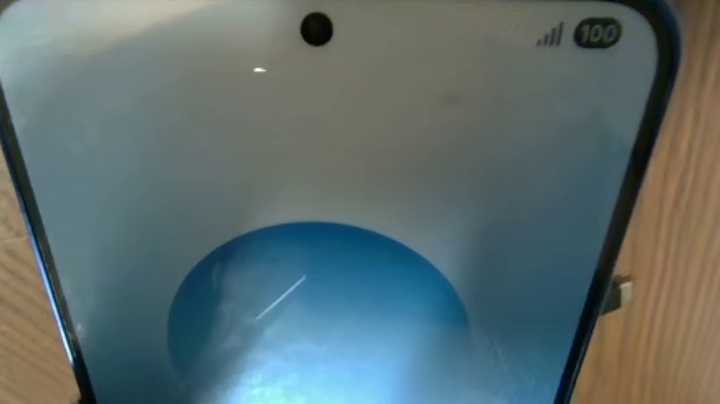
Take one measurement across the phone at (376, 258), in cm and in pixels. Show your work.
Physical size ~ 7.9 cm
Edge pixels: (38, 258), (614, 258)
Size in pixels = 614 - 38 = 576 px
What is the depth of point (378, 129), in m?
0.06
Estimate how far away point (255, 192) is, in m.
0.07
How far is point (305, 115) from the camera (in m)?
0.06
